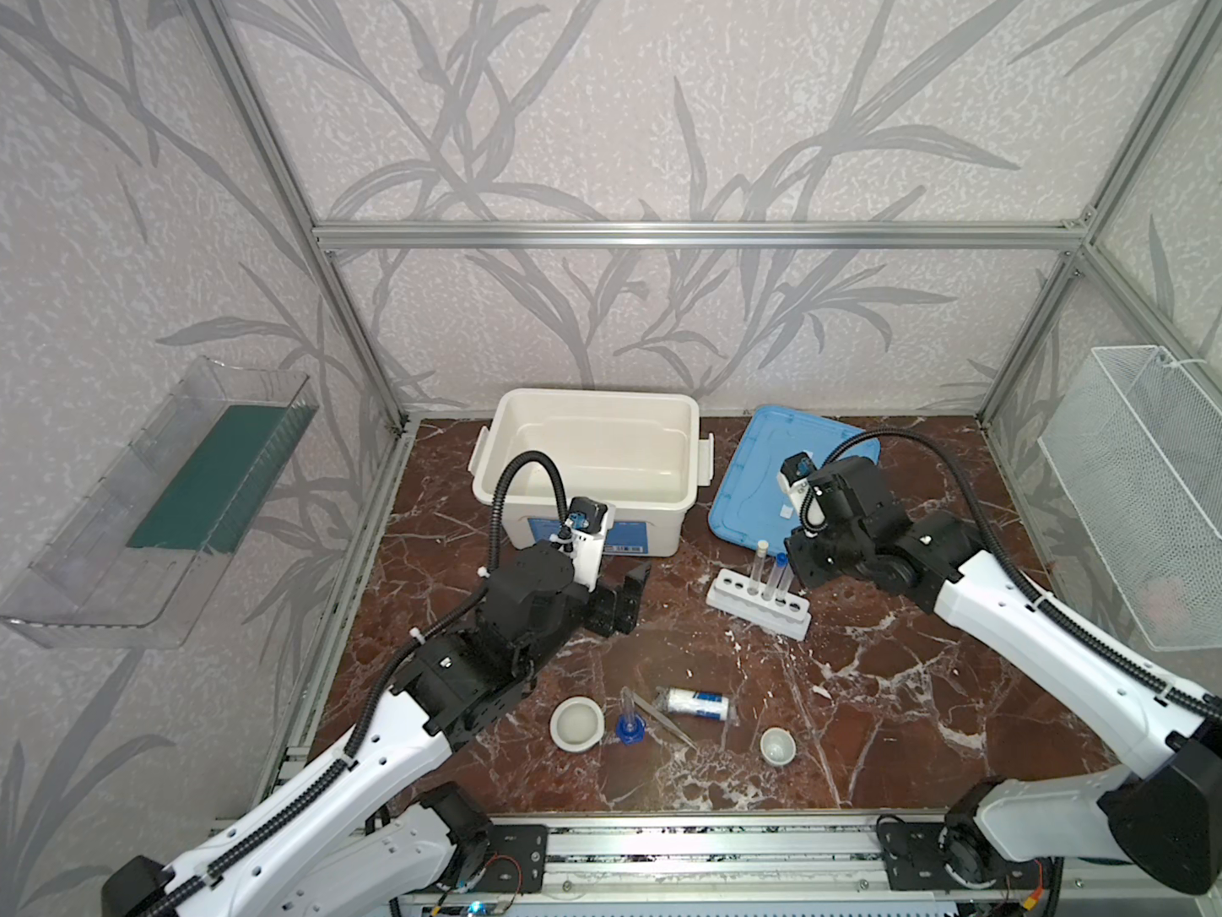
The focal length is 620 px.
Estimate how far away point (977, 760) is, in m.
0.837
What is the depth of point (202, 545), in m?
0.602
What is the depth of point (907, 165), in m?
0.916
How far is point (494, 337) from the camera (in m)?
1.147
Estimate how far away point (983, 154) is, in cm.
90.0
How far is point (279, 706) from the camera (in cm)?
91.9
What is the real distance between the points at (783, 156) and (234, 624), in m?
1.006
